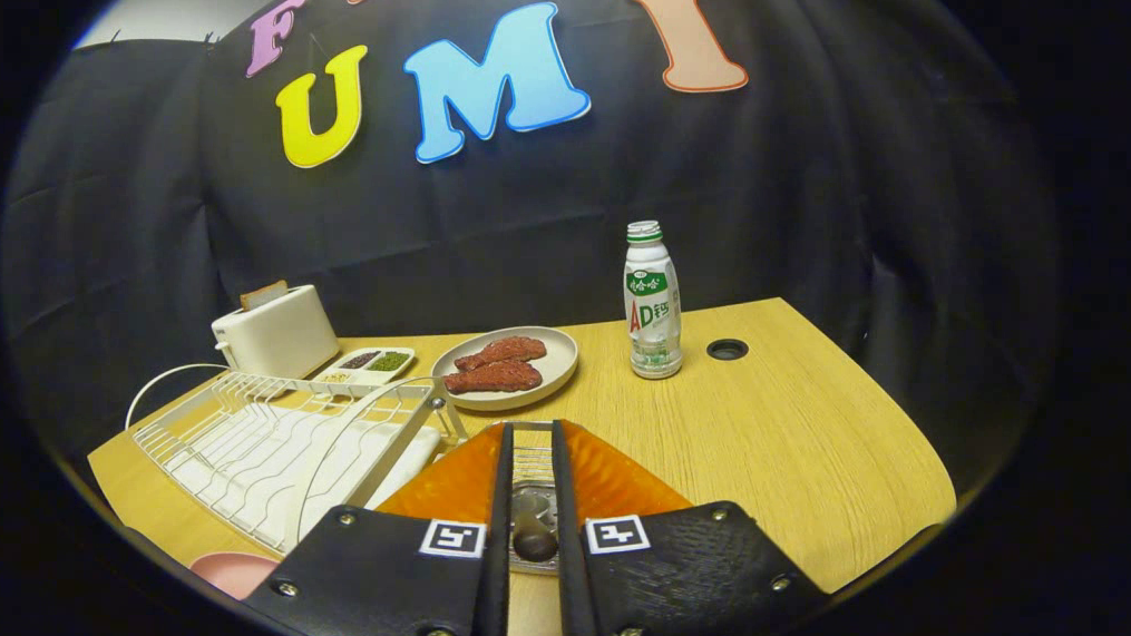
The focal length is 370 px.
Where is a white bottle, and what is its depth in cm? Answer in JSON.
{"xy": [652, 301], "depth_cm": 35.3}
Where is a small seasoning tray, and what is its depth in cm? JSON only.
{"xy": [371, 362], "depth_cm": 55.2}
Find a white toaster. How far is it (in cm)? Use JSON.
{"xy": [276, 329], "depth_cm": 49.5}
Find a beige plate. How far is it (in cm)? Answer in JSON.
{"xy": [558, 348], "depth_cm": 49.7}
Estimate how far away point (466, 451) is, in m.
0.115
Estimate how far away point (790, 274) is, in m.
0.510
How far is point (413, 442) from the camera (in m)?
0.303
